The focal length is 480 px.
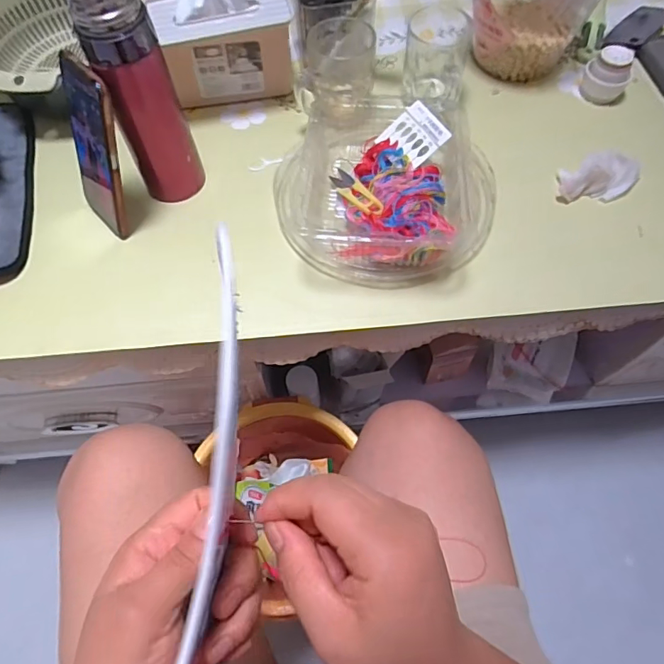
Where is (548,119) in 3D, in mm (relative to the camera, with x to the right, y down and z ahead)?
(264, -260, 596)

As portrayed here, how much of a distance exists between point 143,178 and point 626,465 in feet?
3.129

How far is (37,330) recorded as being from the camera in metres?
0.482

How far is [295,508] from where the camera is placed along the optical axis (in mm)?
223

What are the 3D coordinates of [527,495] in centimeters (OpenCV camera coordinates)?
(41.2, 34.5, 102.4)

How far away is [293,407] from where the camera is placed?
26.47 inches

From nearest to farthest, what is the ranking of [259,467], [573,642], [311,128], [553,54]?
[311,128] < [553,54] < [259,467] < [573,642]

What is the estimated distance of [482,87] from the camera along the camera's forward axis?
2.049 feet

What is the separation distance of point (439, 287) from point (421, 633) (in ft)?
1.121

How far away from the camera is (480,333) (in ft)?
1.685

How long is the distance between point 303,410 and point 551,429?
0.582 m

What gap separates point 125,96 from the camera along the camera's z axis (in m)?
0.450

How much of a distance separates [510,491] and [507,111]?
76.9 centimetres

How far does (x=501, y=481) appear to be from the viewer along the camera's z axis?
103.9 cm

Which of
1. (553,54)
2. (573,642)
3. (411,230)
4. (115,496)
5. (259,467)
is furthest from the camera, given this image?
(573,642)

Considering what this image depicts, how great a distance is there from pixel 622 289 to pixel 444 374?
330 mm

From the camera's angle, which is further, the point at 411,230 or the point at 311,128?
the point at 311,128

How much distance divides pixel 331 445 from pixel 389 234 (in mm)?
329

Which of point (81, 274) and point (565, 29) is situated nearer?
point (81, 274)

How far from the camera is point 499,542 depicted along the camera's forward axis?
1.511 ft

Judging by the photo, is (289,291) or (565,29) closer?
(289,291)

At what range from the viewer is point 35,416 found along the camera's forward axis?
2.226 feet

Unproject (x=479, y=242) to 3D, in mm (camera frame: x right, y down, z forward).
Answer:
(154, -94, 508)
